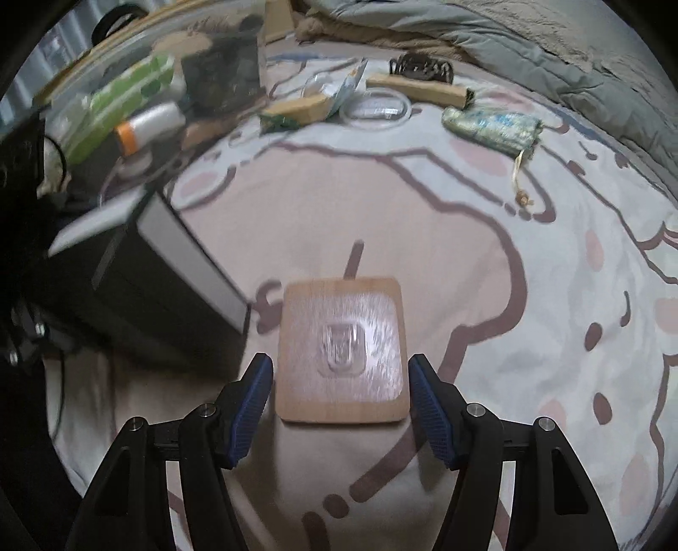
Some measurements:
| the wooden board at 342,354 width across | 6 centimeters |
